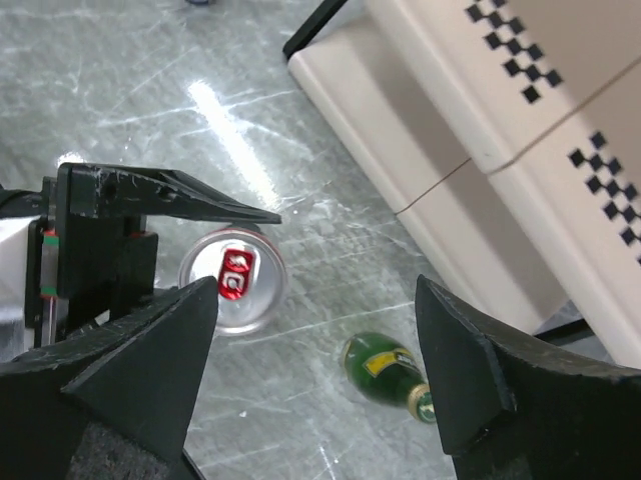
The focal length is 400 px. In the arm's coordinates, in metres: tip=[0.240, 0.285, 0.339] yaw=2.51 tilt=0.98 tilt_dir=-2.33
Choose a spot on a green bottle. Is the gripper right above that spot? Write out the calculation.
Green bottle: at (379, 365)
Where the gripper would land: (276, 279)
Offset right in the picture ≈ 0.093 m
Offset up in the picture ≈ -0.081 m
Picture right, in the arm's axes = (cos(yaw), sin(yaw)) = (cos(2.51), sin(2.51)) = (-0.807, 0.590)
Picture up, in the arm's axes = (-sin(yaw), cos(yaw)) = (-0.590, -0.807)
Move = offset right · picture right + offset up · picture up = 0.093 · (-0.807, 0.590) + (-0.081) · (-0.590, -0.807) = (-0.027, 0.120) m
Goal = tip + move = (0.240, 0.285) + (-0.027, 0.120) = (0.213, 0.405) m
Length of the move = √((-0.027)² + 0.120²) = 0.123 m
Lined up (within 0.02 m)? 0.123 ≥ 0.02, so no
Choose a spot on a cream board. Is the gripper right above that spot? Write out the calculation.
Cream board: at (571, 190)
Where the gripper would land: (276, 279)
Offset right in the picture ≈ 0.208 m
Offset up in the picture ≈ 0.067 m
Picture right, in the arm's axes = (cos(yaw), sin(yaw)) = (cos(2.51), sin(2.51)) = (-0.807, 0.590)
Picture up, in the arm's axes = (-sin(yaw), cos(yaw)) = (-0.590, -0.807)
Move = offset right · picture right + offset up · picture up = 0.208 · (-0.807, 0.590) + 0.067 · (-0.590, -0.807) = (-0.207, 0.069) m
Goal = tip + move = (0.240, 0.285) + (-0.207, 0.069) = (0.033, 0.354) m
Length of the move = √((-0.207)² + 0.069²) = 0.218 m
Lined up (within 0.02 m)? 0.218 ≥ 0.02, so no
